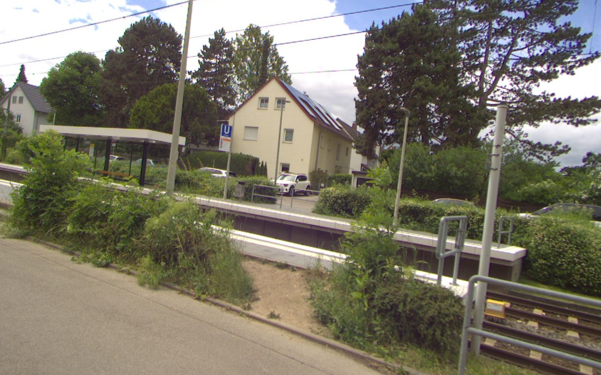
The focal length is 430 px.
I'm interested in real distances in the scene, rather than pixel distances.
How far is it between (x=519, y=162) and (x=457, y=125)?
26.1 ft

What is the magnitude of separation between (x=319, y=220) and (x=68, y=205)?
29.5ft

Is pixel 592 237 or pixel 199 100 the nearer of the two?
pixel 592 237

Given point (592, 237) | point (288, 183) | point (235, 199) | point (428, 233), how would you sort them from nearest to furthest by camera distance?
1. point (592, 237)
2. point (428, 233)
3. point (235, 199)
4. point (288, 183)

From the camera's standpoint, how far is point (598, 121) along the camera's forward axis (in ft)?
115

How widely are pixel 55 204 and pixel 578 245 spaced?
13.2m

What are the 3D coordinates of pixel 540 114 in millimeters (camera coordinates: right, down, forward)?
(18317, -5439, 34828)

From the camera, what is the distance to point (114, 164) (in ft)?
89.1

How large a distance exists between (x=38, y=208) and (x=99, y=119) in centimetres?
4664

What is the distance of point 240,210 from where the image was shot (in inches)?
643

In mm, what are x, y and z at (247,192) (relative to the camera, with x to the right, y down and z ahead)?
(-2604, 231, 20552)

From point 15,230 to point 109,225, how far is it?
6.87ft

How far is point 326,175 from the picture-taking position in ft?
123

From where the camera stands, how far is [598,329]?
882 cm

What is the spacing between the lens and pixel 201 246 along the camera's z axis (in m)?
5.62

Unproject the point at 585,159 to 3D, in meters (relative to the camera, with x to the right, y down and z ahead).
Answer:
(23.79, -2.28, 38.48)

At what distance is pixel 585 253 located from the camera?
41.4ft

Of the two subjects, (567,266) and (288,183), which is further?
(288,183)

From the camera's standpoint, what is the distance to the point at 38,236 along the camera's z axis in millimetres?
6897

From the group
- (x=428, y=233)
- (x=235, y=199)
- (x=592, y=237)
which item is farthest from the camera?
(x=235, y=199)

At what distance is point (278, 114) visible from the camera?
38.2 m

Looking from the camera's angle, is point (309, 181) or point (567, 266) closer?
point (567, 266)

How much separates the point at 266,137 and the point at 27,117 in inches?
1784
